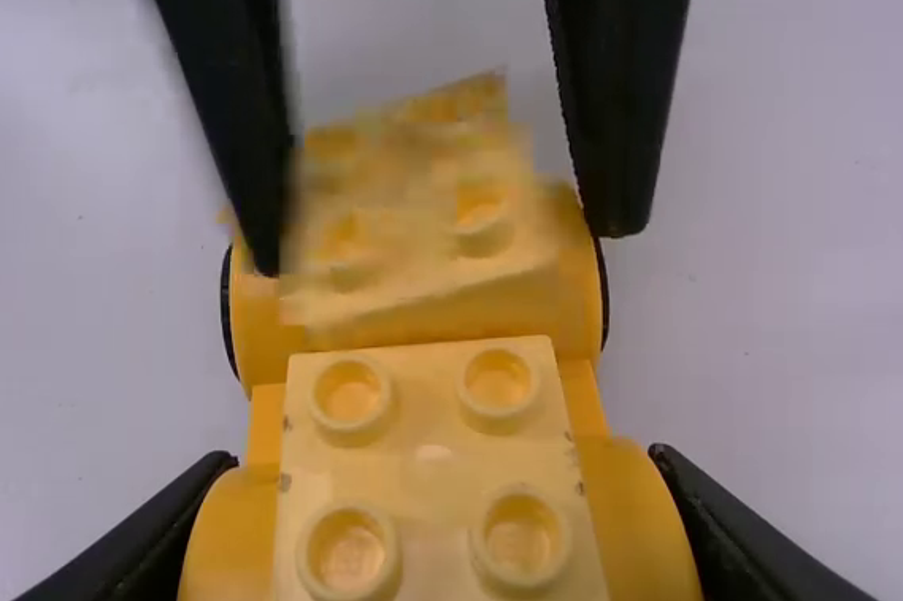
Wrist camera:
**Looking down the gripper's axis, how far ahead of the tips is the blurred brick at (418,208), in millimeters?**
6

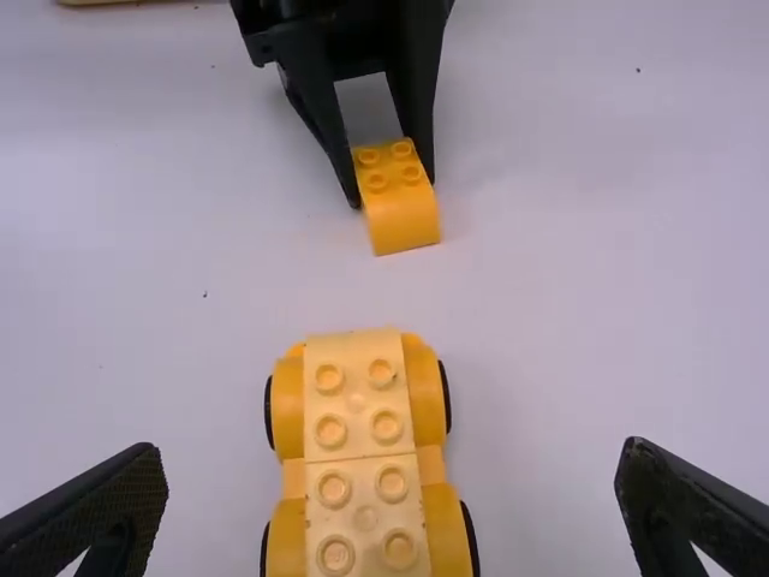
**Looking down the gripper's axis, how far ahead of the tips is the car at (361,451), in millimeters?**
30

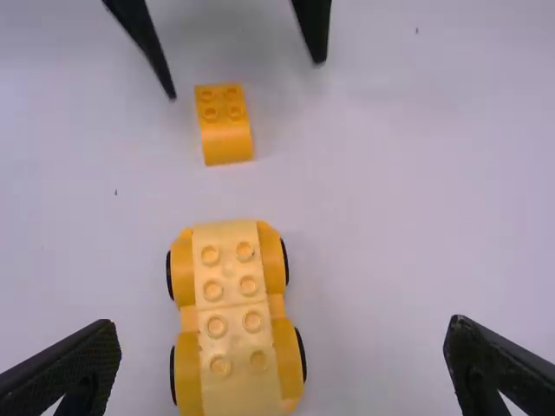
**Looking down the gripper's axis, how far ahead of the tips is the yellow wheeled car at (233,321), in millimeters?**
41

